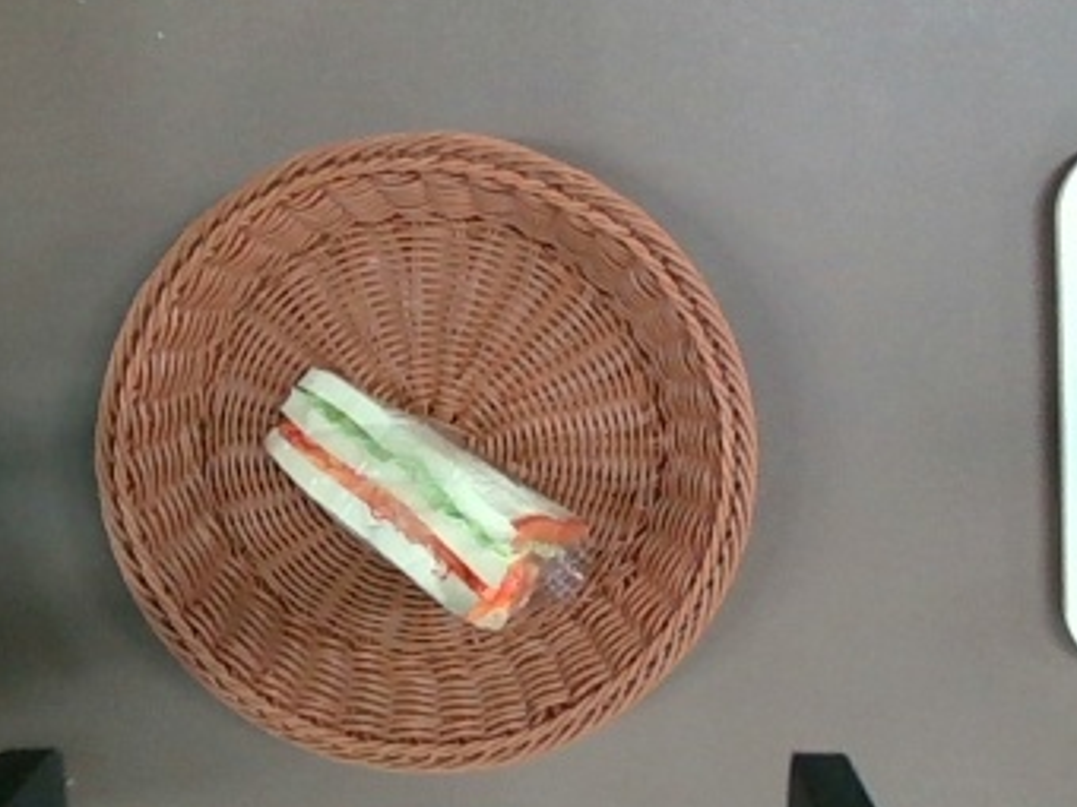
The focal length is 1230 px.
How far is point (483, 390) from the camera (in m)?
0.577
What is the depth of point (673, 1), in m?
0.561
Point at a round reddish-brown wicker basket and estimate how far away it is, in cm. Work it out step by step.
Pixel: (473, 280)
Endpoints: (99, 450), (755, 450)
Size in the image = 755 - 99 = 656 px
True size ~ 28.9 cm
Depth = focal length * true size / size in the image = 1230 * 28.9 / 656 = 54.2 cm
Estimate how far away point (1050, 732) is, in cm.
63.4
